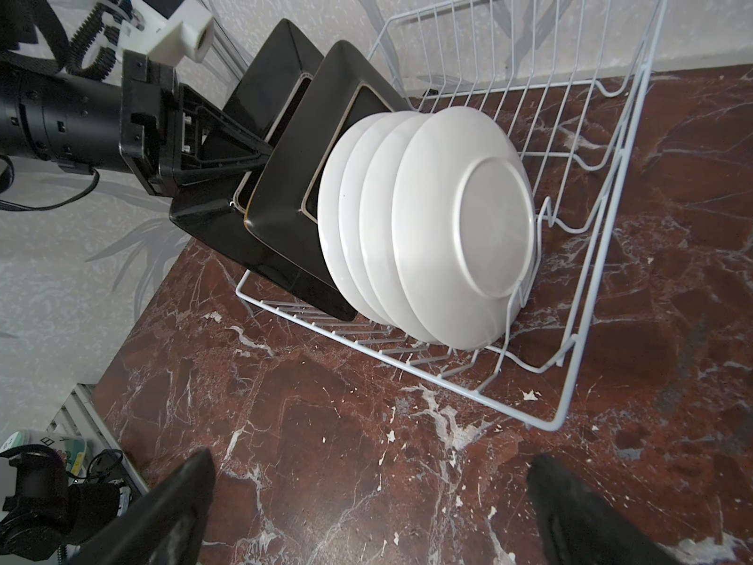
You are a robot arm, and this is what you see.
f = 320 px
fingertip-to-outer square plate near (268, 73) distance (inches) ... 12.5
